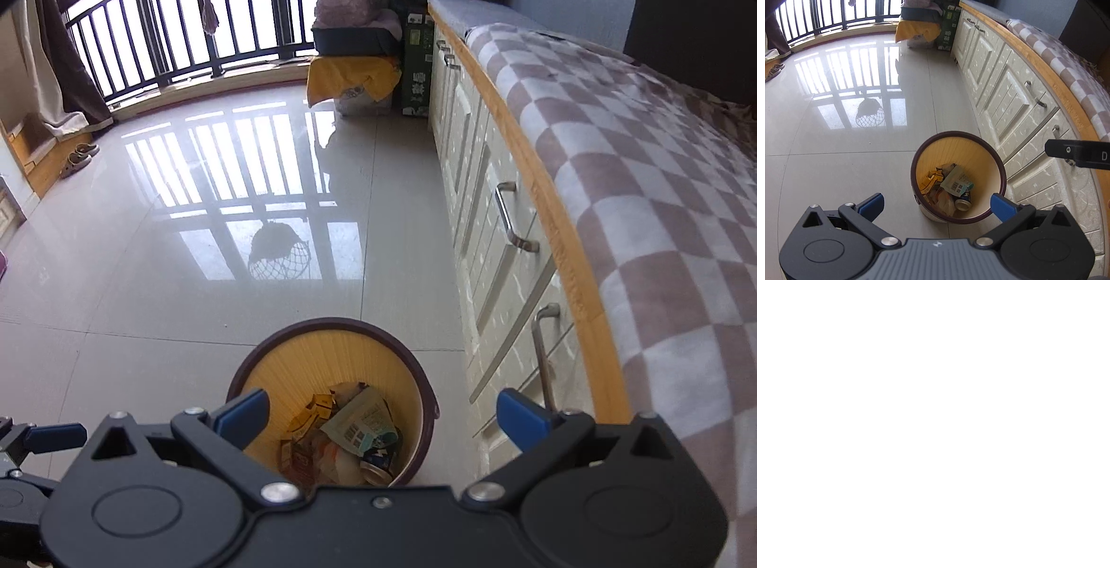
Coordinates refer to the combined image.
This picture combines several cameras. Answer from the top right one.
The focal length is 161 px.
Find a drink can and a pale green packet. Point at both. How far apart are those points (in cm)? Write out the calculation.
Drink can: pixel (962, 204), depth ≈ 53.0 cm
Pale green packet: pixel (956, 183), depth ≈ 51.9 cm
Difference across the image ≈ 8.0 cm
Depth difference = 53.0 - 51.9 = 1.1 cm
Distance = sqrt(difference across the image^2 + depth difference^2) = sqrt(8.0^2 + 1.1^2) = 8.1 cm
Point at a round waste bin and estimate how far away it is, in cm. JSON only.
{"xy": [999, 161], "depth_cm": 42.3}
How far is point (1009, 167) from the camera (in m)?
0.523
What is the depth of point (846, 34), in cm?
121.3
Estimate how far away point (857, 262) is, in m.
0.044
